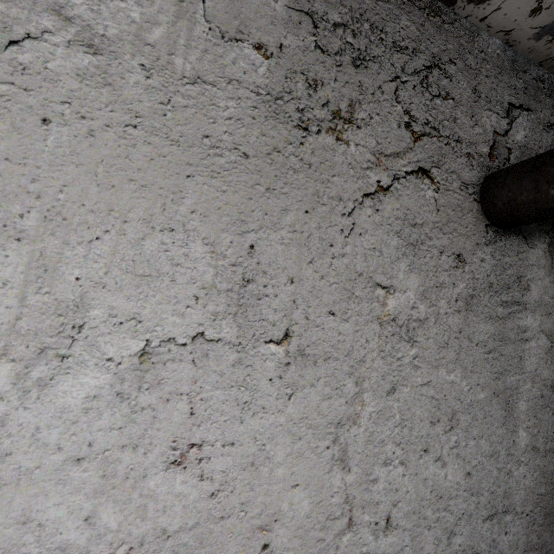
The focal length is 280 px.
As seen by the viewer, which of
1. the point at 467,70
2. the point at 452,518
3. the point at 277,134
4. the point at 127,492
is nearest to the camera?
the point at 127,492

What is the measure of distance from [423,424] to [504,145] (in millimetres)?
2898

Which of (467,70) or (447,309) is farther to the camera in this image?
(467,70)

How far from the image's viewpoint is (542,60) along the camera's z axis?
3.08 meters

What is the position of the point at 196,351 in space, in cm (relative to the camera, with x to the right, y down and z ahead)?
(-53, 49, 183)

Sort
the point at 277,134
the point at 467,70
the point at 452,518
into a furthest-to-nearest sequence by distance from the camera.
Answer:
the point at 467,70, the point at 452,518, the point at 277,134

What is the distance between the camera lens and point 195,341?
1.83 metres

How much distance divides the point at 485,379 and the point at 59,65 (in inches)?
161

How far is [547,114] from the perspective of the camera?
124 inches

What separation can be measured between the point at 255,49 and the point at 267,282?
175 cm

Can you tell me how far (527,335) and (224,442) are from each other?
3.11 meters

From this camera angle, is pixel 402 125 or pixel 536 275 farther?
pixel 536 275

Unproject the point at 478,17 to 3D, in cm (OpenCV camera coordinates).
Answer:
(202, -260, 278)

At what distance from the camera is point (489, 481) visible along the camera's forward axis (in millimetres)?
2562

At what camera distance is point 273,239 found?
204 cm

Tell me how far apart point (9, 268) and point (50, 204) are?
42cm

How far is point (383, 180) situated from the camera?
7.80ft

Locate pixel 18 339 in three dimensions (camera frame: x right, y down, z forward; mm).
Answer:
(-1439, 350, 1543)

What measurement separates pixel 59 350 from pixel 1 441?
533 mm

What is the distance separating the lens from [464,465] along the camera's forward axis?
248 centimetres

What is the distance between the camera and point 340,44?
232cm

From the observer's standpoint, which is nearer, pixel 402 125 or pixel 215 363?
pixel 215 363

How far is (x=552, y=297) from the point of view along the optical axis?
299 cm
